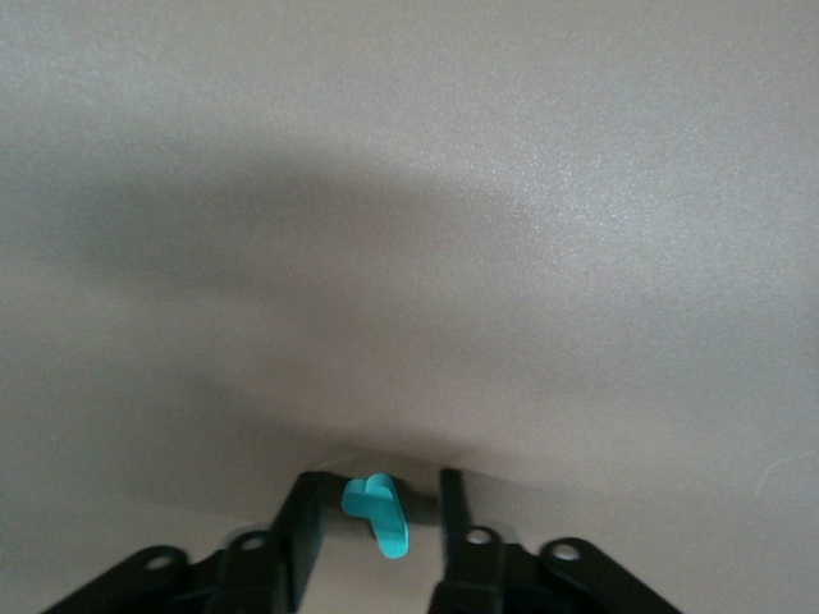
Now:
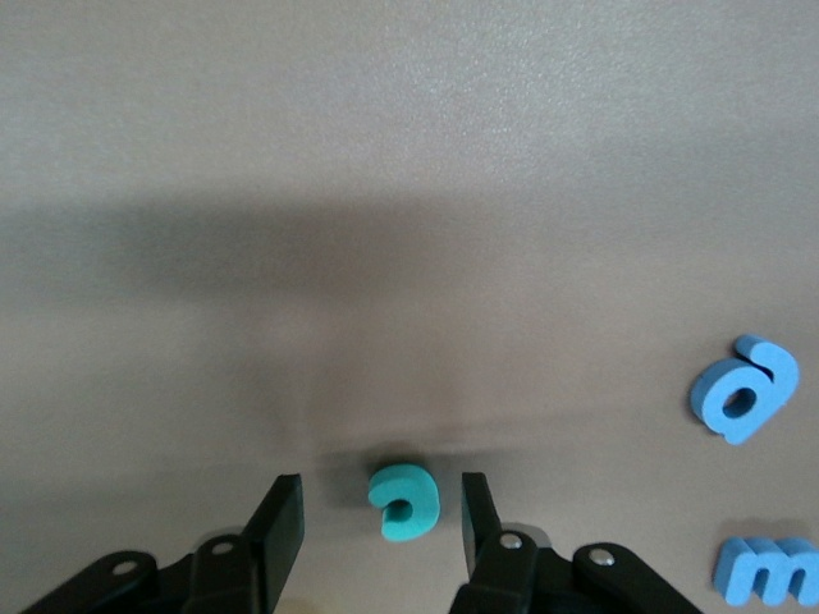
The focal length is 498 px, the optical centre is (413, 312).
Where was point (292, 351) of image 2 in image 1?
out of view
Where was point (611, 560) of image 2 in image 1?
on the gripper
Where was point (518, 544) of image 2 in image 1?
on the gripper
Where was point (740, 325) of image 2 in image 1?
out of view
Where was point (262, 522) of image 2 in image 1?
on the gripper
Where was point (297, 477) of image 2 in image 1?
on the gripper
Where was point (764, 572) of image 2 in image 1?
out of view
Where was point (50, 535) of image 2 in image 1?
out of view
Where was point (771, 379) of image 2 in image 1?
out of view
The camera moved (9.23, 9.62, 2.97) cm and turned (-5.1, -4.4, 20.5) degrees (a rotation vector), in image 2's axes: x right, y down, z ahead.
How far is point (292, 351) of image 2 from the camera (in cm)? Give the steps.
Same point in image 1: out of view, so can't triangulate
Estimated depth: about 15.4 cm
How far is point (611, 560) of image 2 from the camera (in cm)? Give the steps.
Same point in image 1: it moves with the camera, so can't triangulate
Estimated depth: about 10.3 cm
